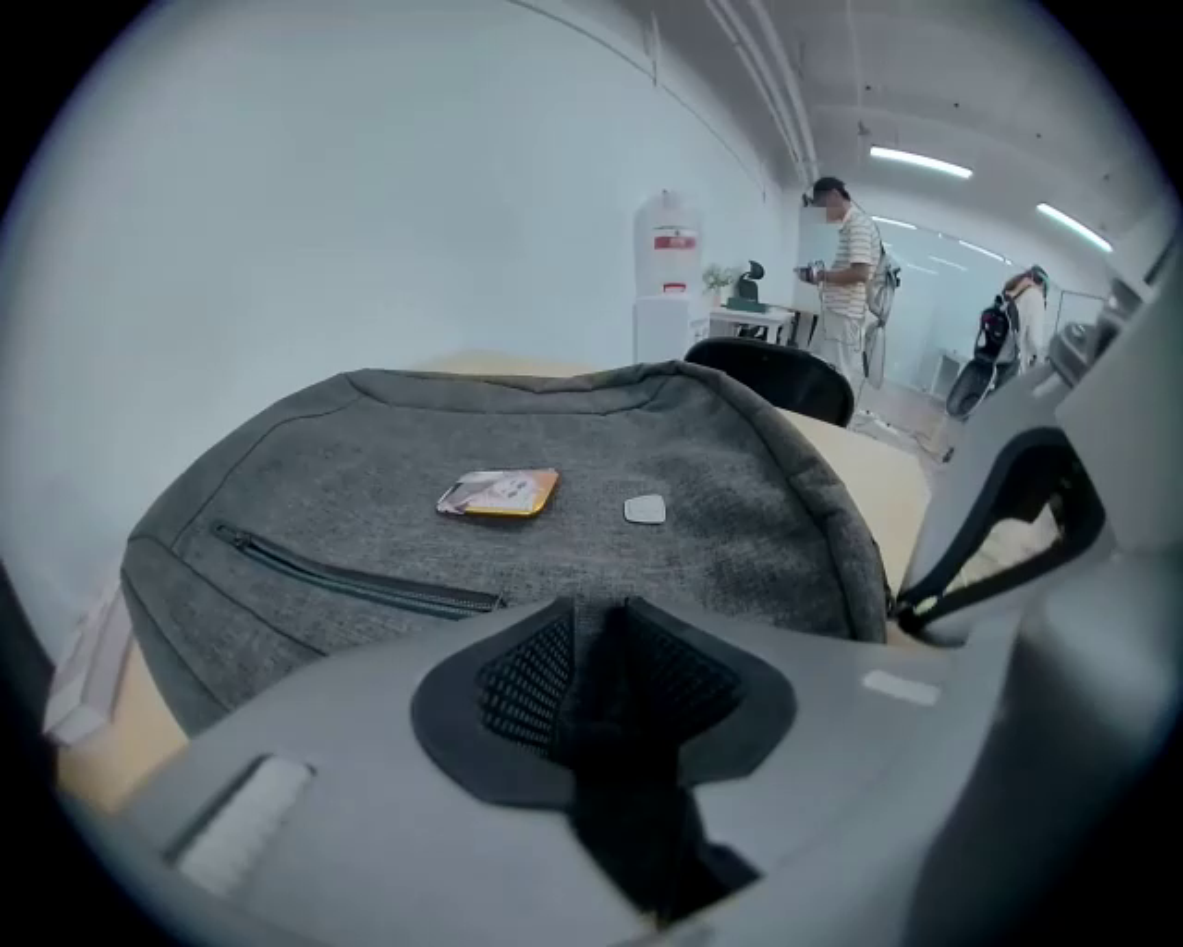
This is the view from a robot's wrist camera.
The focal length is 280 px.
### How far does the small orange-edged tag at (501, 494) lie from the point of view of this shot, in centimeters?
Maybe 14.3 cm.

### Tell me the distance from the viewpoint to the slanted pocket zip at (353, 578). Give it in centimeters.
Depth: 8.5 cm.

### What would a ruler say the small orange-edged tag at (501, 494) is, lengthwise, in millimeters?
56 mm or so.

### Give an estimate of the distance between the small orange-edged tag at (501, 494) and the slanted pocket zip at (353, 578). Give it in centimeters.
7.9 cm

